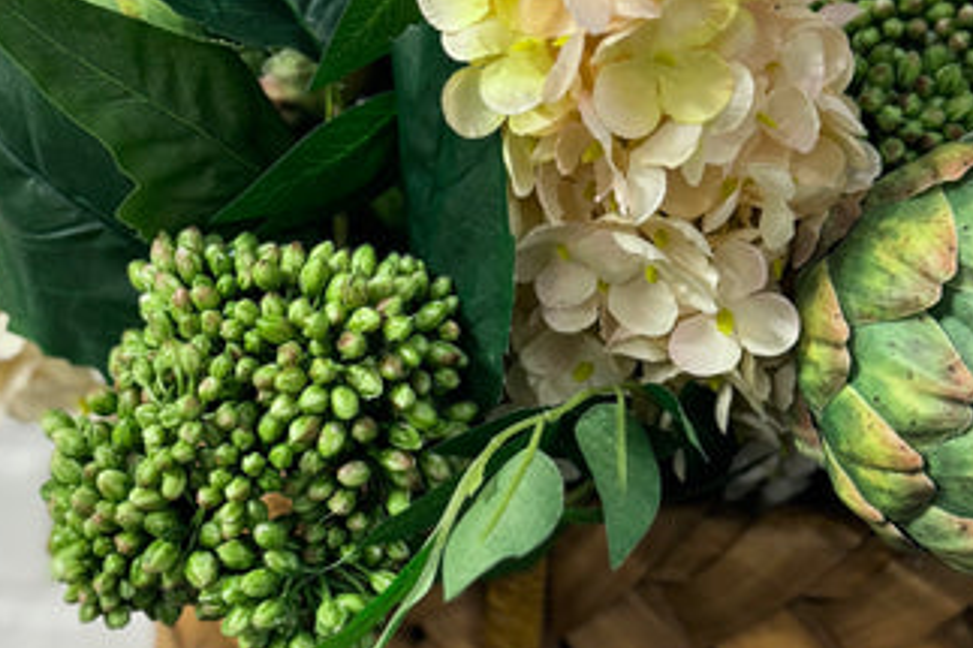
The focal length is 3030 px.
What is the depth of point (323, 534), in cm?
64.5
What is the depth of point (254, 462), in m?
0.634
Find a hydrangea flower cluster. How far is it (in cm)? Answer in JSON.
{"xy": [643, 76], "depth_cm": 62.2}
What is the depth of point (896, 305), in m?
0.641
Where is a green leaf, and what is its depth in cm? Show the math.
Location: (456, 206)
Edges: (411, 28), (501, 390)
Size in the image = √((501 − 411)² + (390 − 28)²) = 373 px
Actual size ≈ 8.0 cm
Distance = focal length × actual size ÷ size in the image = 3030 × 8.0 ÷ 373 = 65.0 cm
